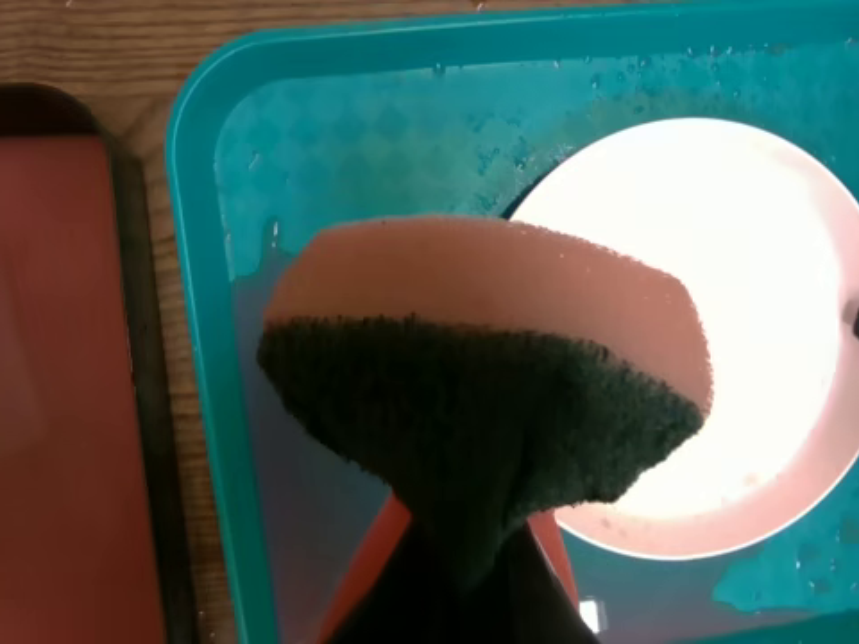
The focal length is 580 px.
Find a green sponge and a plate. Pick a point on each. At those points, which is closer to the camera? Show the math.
Green sponge: at (509, 426), depth ≈ 6.4 cm
Plate: at (697, 194), depth ≈ 25.3 cm
Compare the depths: 6.4 < 25.3
Answer: green sponge
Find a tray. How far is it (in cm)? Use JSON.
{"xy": [358, 122], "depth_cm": 24.3}
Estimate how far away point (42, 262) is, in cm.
23.5
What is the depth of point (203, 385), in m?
0.23
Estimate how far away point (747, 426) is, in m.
0.27
